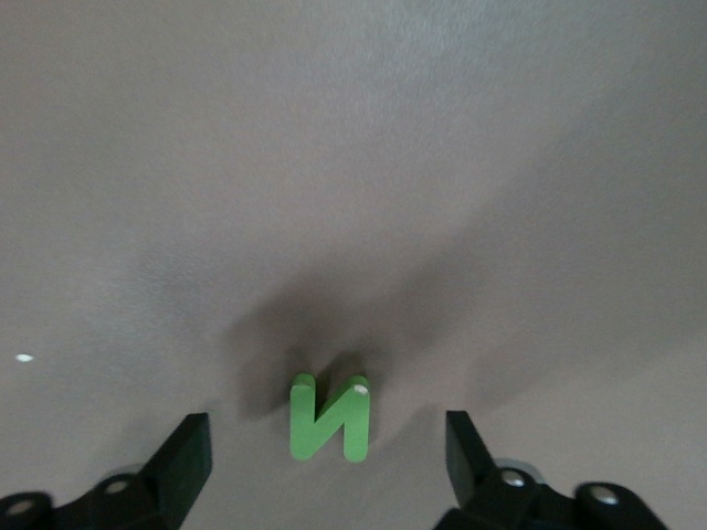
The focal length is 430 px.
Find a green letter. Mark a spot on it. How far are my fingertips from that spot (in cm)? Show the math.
Where the fingertips would meet: at (327, 422), depth ≈ 16.4 cm
Green letter: at (347, 409), depth ≈ 15.7 cm
Forward = object depth − fingertip depth = 15.7 − 16.4 = -0.7 cm
Right of the fingertips ≈ 0.8 cm
Down from the fingertips ≈ -0.7 cm
Distance = √(forward² + right² + down²) = √((-0.7)² + 0.8² + (-0.7)²) = 1.3 cm
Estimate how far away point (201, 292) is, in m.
0.158
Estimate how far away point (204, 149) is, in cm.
14.8
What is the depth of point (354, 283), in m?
0.157
